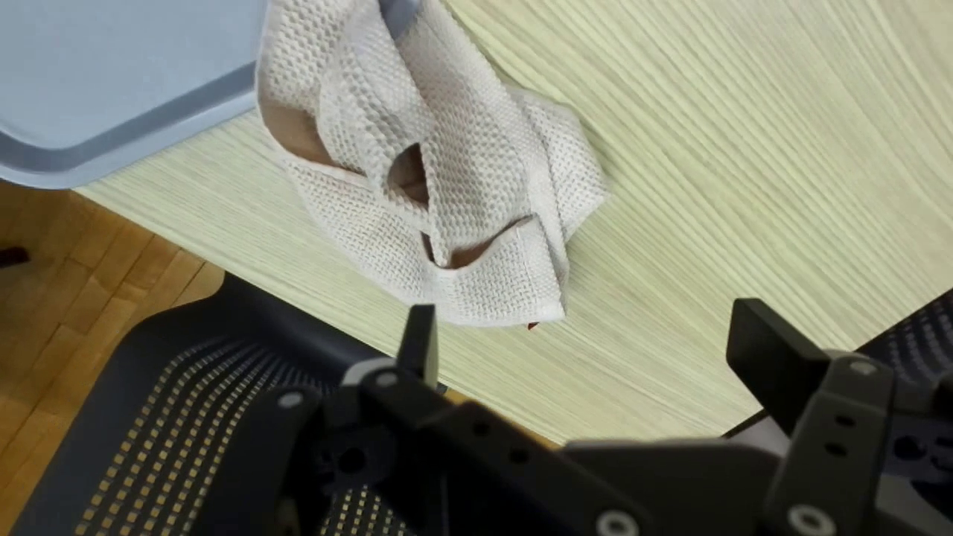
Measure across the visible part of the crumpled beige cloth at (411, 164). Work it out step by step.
Actual size ≈ 15.4 cm
Edges: (341, 249), (492, 69)
Size in the image = √((492 - 341)² + (249 - 69)²) = 235 px
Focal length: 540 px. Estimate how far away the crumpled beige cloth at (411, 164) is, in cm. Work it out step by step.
Depth = focal length × actual size / size in the image = 540 × 15.4 / 235 = 35.4 cm
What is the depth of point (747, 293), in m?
0.434
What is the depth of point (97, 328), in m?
1.352
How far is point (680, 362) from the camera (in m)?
0.475
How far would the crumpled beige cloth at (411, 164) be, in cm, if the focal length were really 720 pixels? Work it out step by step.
Depth = focal length × actual size / size in the image = 720 × 15.4 / 235 = 47.2 cm
